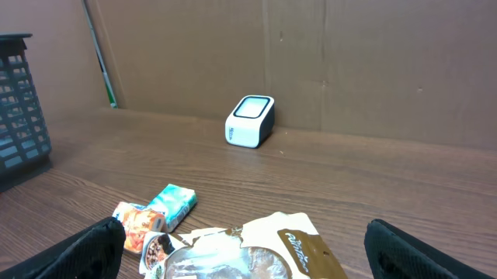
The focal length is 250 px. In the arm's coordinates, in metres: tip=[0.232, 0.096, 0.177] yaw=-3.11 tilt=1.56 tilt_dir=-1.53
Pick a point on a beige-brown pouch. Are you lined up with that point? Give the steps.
Beige-brown pouch: pixel (291, 244)
Where the gripper would land if it went straight down: below the picture
Error right in the picture ≈ 0.038 m
Error up in the picture ≈ 0.137 m
Picture right, in the arm's axes = (cos(yaw), sin(yaw)) = (cos(-3.11), sin(-3.11)) = (-1.000, -0.032)
Picture up, in the arm's axes = (-sin(yaw), cos(yaw)) = (0.032, -1.000)
Move = error right * picture right + error up * picture up = 0.038 * (-1.000, -0.032) + 0.137 * (0.032, -1.000) = (-0.034, -0.138) m
Target = tip + move = (0.232, 0.096) + (-0.034, -0.138) = (0.198, -0.042) m
Distance to move = sqrt((-0.034)^2 + (-0.138)^2) = 0.142 m
Lined up (within 0.02 m)? 0.142 >= 0.02, so no
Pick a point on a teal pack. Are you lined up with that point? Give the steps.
Teal pack: pixel (172, 204)
Where the gripper would land if it went straight down: below the picture
Error right in the picture ≈ -0.122 m
Error up in the picture ≈ 0.220 m
Picture right, in the arm's axes = (cos(yaw), sin(yaw)) = (cos(-3.11), sin(-3.11)) = (-1.000, -0.032)
Picture up, in the arm's axes = (-sin(yaw), cos(yaw)) = (0.032, -1.000)
Move = error right * picture right + error up * picture up = -0.122 * (-1.000, -0.032) + 0.220 * (0.032, -1.000) = (0.129, -0.216) m
Target = tip + move = (0.232, 0.096) + (0.129, -0.216) = (0.361, -0.120) m
Distance to move = sqrt(0.129^2 + (-0.216)^2) = 0.252 m
Lined up (within 0.02 m)? 0.252 >= 0.02, so no
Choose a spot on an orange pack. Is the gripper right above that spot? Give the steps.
Orange pack: pixel (138, 225)
Where the gripper would land if it went straight down: below the picture
Error right in the picture ≈ -0.149 m
Error up in the picture ≈ 0.167 m
Picture right, in the arm's axes = (cos(yaw), sin(yaw)) = (cos(-3.11), sin(-3.11)) = (-1.000, -0.032)
Picture up, in the arm's axes = (-sin(yaw), cos(yaw)) = (0.032, -1.000)
Move = error right * picture right + error up * picture up = -0.149 * (-1.000, -0.032) + 0.167 * (0.032, -1.000) = (0.154, -0.162) m
Target = tip + move = (0.232, 0.096) + (0.154, -0.162) = (0.386, -0.066) m
Distance to move = sqrt(0.154^2 + (-0.162)^2) = 0.224 m
Lined up (within 0.02 m)? 0.224 >= 0.02, so no
